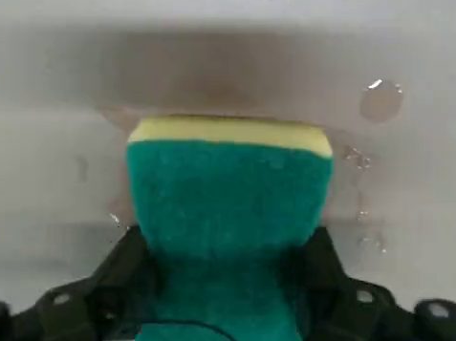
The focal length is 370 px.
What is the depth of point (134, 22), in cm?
13.5
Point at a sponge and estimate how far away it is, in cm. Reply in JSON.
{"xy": [228, 191], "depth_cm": 11.9}
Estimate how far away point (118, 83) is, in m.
0.141
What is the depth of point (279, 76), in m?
0.143
